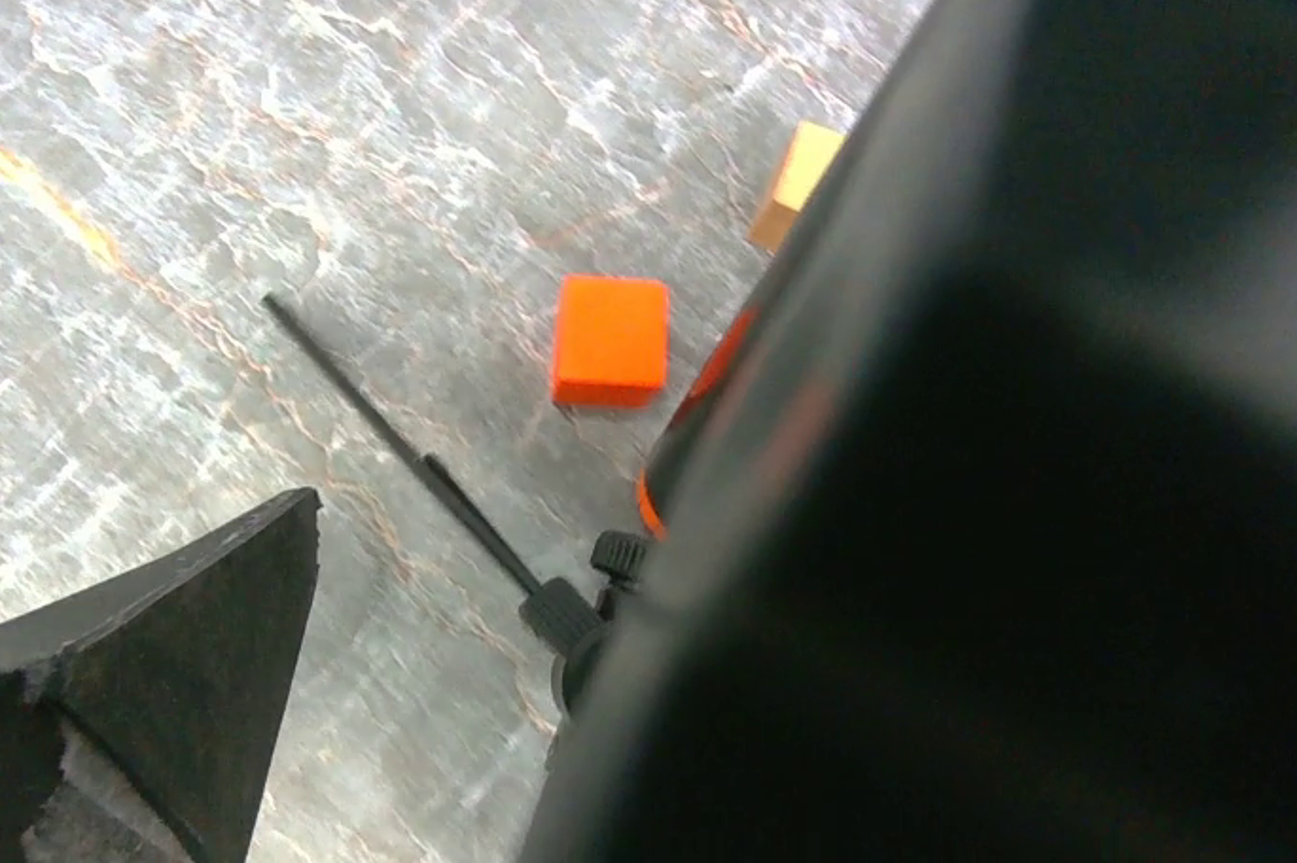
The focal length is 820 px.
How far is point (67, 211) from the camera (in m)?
0.209
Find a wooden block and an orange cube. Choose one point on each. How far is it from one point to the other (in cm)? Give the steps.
Wooden block: pixel (796, 171), depth: about 20.0 cm
Orange cube: pixel (612, 332), depth: about 18.9 cm
Difference across the image: about 6.1 cm
Depth difference = 20.0 - 18.9 = 1.1 cm
Straight-line distance = sqrt(difference across the image^2 + depth difference^2) = sqrt(6.1^2 + 1.1^2) = 6.2 cm
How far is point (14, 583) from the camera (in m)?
0.191
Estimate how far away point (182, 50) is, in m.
0.220
